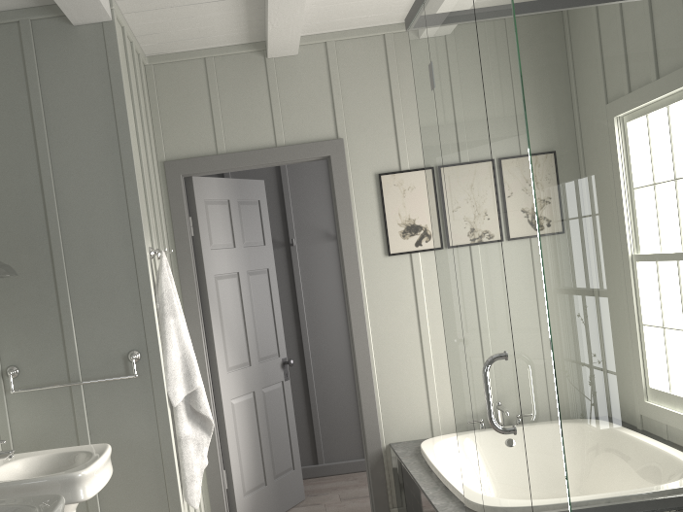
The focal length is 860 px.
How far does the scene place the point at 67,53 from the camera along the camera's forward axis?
12.2 feet

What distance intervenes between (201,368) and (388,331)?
1.07 m

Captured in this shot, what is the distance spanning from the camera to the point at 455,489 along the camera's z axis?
12.0ft

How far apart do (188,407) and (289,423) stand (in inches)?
64.0

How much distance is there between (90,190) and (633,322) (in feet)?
8.20

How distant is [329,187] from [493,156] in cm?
391

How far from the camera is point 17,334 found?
3.68 metres

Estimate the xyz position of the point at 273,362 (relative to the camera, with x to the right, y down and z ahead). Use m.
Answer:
(-0.43, 0.67, 5.38)

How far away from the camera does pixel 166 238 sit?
4690 mm

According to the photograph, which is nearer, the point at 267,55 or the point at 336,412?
the point at 267,55

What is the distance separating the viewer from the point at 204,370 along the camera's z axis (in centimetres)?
474

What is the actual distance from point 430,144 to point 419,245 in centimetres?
187

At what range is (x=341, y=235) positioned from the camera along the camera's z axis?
4.82 metres

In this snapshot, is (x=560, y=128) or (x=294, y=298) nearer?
(x=560, y=128)

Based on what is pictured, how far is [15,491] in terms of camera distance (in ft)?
9.49

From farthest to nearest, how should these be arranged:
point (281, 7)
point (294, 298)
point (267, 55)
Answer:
point (294, 298) > point (267, 55) > point (281, 7)

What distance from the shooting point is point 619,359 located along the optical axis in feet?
6.57

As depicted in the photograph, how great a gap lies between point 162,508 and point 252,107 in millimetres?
2256

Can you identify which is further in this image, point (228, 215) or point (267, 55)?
point (228, 215)

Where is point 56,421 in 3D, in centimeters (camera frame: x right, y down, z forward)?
(-127, 73, 369)

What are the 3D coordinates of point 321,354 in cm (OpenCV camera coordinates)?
(-15, 70, 613)

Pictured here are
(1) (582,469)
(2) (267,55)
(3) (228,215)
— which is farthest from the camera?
(3) (228,215)

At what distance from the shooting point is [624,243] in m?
2.01
